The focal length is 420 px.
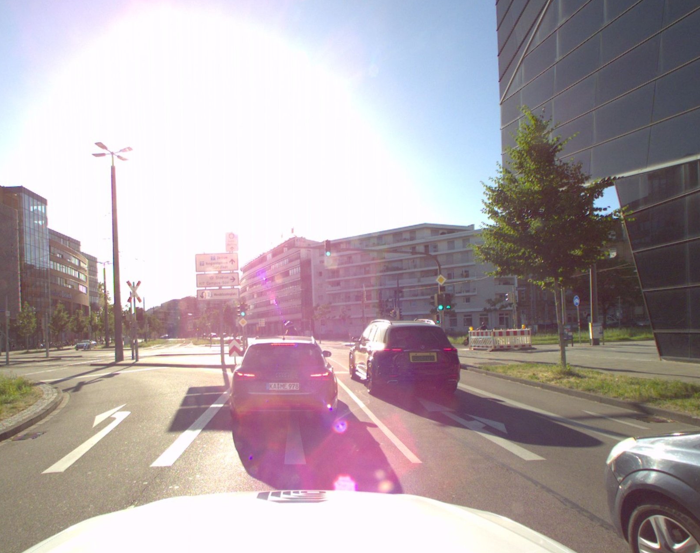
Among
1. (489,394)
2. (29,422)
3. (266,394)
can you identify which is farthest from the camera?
(489,394)

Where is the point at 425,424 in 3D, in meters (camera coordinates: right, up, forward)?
(1.17, -2.38, 6.84)

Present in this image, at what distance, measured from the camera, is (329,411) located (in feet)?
21.6

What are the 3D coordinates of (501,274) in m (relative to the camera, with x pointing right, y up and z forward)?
(4.44, -0.04, 13.74)

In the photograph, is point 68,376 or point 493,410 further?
point 68,376

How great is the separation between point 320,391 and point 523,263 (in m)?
8.70

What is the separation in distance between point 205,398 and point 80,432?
9.99 ft

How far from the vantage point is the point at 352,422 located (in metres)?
6.92

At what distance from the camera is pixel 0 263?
2439 inches

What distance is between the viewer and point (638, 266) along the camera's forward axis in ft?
53.2

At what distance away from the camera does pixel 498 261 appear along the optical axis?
1353 cm

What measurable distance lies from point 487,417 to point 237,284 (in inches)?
546

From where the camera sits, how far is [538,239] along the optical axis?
12703mm

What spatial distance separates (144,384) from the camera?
11.9m

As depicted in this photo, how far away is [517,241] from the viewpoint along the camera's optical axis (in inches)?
489

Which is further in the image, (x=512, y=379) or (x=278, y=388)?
(x=512, y=379)

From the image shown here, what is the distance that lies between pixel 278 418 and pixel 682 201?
47.5 feet

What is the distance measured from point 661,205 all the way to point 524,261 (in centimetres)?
613

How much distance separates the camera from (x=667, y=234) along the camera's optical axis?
49.7 feet

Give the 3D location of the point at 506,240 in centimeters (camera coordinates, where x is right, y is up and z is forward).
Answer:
(424, 92, 1286)

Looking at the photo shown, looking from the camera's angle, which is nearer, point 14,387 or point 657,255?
point 14,387

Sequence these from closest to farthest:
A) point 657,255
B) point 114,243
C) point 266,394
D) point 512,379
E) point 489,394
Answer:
point 266,394, point 489,394, point 512,379, point 657,255, point 114,243

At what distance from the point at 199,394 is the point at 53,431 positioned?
3.64 m
